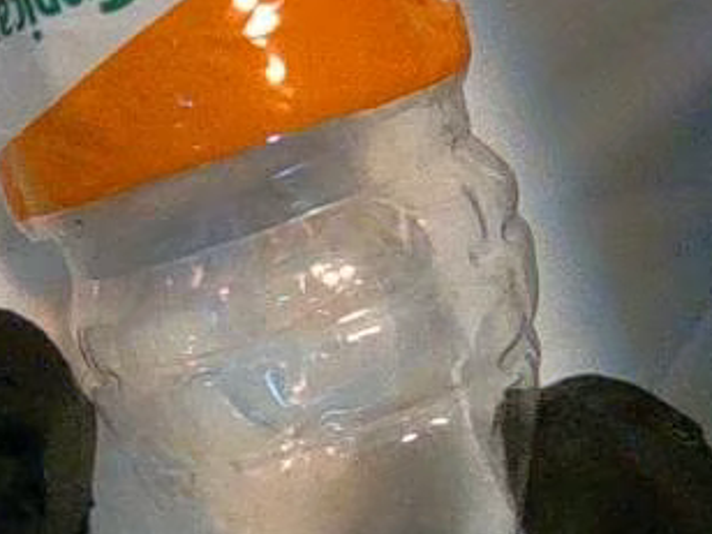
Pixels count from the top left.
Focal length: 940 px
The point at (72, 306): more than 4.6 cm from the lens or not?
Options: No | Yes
Yes
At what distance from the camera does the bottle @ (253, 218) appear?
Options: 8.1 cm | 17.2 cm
8.1 cm
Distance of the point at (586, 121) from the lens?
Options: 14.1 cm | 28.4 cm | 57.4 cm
14.1 cm
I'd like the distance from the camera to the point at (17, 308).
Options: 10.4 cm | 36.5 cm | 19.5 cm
10.4 cm
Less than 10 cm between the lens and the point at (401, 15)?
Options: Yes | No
Yes
